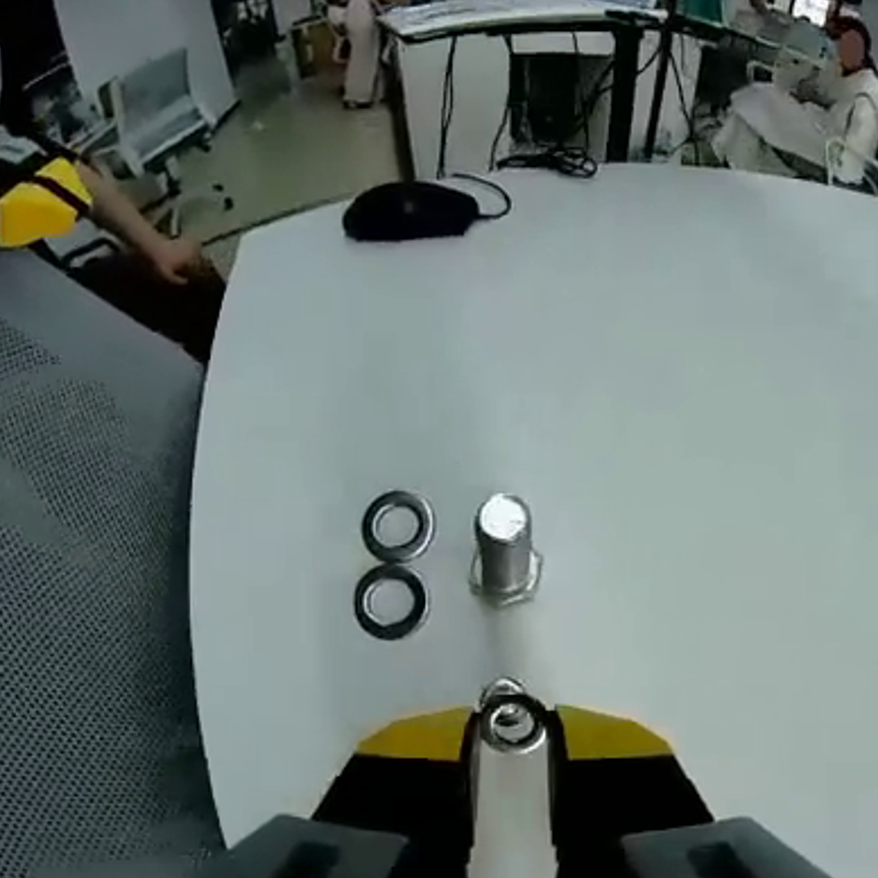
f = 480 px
[request] Guess how far the washer @ 397,498 is from the lens. Use a full sentence.
[reply] The depth of the washer @ 397,498 is 0.24 meters.
[request] will need to grip the washer @ 397,498, how wide is it
Use a full sentence.
[reply] The width across the washer @ 397,498 works out to 0.04 meters.
